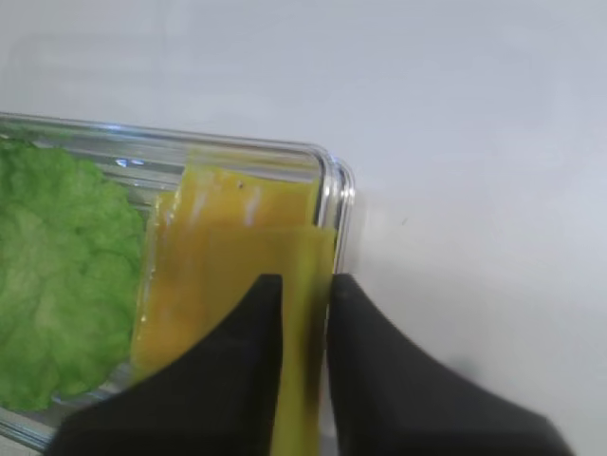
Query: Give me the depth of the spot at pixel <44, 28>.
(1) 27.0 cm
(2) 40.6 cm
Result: (1) 27.0 cm
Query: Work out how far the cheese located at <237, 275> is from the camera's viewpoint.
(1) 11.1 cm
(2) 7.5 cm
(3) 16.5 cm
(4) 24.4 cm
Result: (3) 16.5 cm
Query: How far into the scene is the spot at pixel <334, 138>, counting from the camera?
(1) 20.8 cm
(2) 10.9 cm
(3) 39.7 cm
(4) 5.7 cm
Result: (1) 20.8 cm
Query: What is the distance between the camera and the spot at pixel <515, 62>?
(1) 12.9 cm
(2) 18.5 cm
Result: (2) 18.5 cm
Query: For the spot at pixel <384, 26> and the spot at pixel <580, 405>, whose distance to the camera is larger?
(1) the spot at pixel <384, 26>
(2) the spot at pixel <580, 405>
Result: (1) the spot at pixel <384, 26>
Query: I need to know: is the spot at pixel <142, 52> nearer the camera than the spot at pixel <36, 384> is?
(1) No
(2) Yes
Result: (1) No
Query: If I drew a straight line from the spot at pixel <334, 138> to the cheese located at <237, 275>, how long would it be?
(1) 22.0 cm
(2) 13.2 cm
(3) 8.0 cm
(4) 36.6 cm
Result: (3) 8.0 cm
